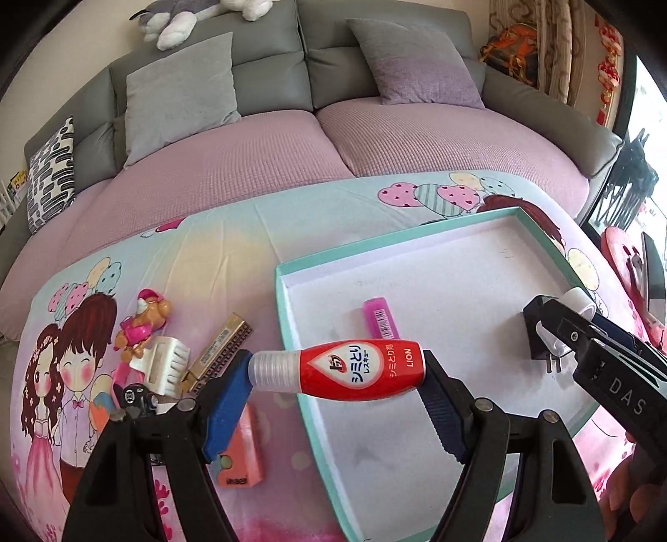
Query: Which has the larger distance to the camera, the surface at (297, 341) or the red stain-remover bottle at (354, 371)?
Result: surface at (297, 341)
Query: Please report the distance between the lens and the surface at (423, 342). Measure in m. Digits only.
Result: 0.195
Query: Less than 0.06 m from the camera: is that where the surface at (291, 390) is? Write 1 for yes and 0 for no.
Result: 0
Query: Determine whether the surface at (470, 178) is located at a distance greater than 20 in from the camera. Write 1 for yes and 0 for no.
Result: 0
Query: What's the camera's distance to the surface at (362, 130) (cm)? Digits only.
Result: 48.7
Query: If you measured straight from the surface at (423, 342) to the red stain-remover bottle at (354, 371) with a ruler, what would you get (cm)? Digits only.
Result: 11.8
